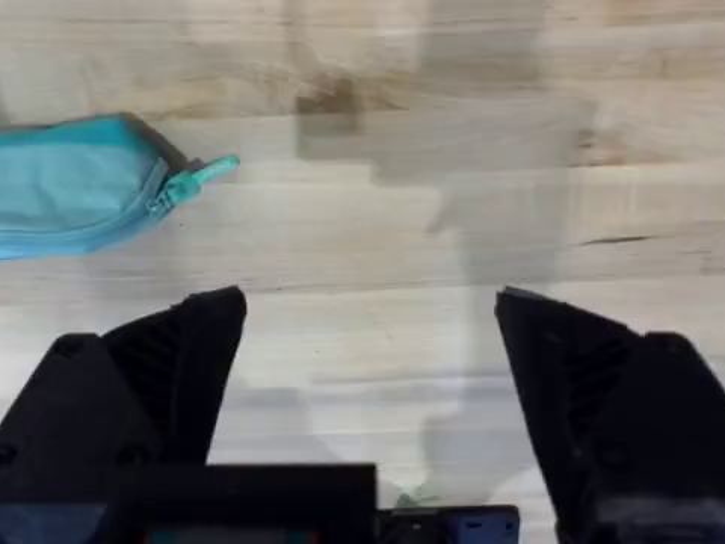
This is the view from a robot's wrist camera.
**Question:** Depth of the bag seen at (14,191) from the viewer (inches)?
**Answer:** 13.0 inches

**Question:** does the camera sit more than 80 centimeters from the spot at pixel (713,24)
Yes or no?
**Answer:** no

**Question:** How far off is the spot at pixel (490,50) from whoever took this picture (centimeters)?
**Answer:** 34.9 centimeters

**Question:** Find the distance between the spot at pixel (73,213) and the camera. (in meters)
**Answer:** 0.330 meters

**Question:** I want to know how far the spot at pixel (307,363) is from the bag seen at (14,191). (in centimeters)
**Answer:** 24.4 centimeters

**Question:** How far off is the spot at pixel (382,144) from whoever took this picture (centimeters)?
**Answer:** 37.7 centimeters

